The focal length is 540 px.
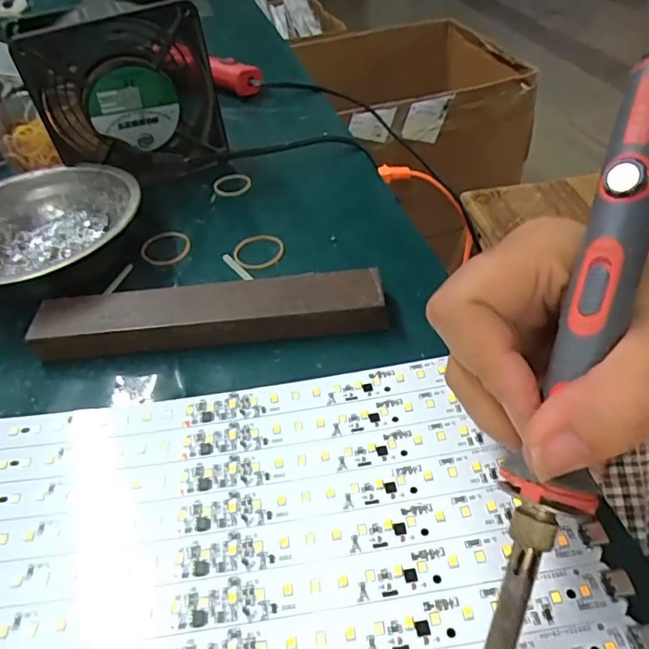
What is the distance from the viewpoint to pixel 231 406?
253mm

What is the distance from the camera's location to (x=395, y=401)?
24.5cm

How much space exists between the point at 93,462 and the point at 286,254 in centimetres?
17.0

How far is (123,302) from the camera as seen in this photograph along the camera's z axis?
0.297 meters

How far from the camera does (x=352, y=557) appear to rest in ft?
0.651

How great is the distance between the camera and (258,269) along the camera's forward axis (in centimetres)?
33.6

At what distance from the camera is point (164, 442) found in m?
0.242

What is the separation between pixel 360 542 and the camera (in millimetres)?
202

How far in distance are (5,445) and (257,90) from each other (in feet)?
1.333

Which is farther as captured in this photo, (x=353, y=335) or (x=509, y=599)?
(x=353, y=335)

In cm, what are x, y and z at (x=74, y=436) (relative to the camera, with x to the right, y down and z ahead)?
(-11.4, 5.1, 24.5)

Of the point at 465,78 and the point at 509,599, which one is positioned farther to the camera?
the point at 465,78

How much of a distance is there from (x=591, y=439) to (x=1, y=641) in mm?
204

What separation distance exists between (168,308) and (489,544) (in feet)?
0.645

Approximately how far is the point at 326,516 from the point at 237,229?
0.220 meters

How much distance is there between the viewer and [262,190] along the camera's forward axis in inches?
15.90

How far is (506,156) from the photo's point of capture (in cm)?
106.4

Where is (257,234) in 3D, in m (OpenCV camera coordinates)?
(-0.046, -0.061, 0.363)

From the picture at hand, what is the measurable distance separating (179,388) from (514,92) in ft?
3.064

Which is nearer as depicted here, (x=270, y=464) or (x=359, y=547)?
(x=359, y=547)

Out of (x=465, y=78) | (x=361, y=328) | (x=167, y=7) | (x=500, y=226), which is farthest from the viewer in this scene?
(x=465, y=78)

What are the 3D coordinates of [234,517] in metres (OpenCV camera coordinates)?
(-0.036, 0.077, 0.213)

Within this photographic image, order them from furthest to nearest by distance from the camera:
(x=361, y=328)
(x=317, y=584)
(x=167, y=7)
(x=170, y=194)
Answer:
(x=170, y=194)
(x=167, y=7)
(x=361, y=328)
(x=317, y=584)
